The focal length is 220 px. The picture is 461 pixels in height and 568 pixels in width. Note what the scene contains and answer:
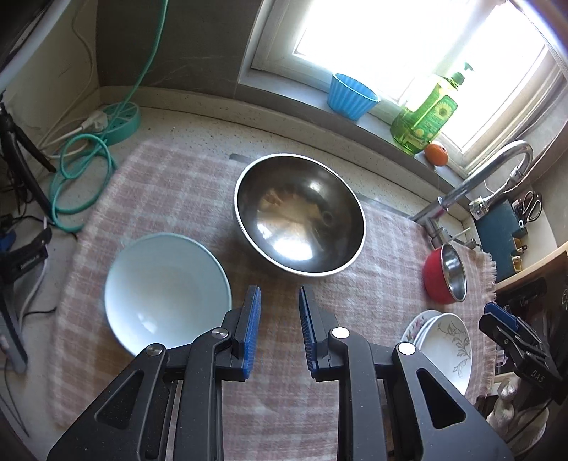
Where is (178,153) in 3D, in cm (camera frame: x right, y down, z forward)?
(-15.2, -12.3, 28.5)

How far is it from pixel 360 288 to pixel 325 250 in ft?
0.290

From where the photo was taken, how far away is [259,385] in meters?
0.189

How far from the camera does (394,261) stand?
0.322 meters

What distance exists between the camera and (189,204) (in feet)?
0.834

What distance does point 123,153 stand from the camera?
0.947ft

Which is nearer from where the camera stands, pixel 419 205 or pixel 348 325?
pixel 348 325

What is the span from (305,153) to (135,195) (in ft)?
1.064

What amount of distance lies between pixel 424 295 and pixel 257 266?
0.295 meters

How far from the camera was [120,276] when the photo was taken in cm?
14.6

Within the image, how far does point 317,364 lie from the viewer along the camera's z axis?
68mm

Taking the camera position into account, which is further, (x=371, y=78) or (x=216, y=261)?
(x=371, y=78)

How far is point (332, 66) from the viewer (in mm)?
396

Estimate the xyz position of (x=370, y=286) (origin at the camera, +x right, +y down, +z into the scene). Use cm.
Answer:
(12.7, 7.1, 28.1)

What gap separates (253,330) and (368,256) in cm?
26.1

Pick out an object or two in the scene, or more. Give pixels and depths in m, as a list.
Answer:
- big steel bowl [300,212]: 0.250 m
- pink checked cloth [170,184]: 0.258 m
- orange [436,153]: 0.427 m

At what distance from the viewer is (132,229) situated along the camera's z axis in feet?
0.705
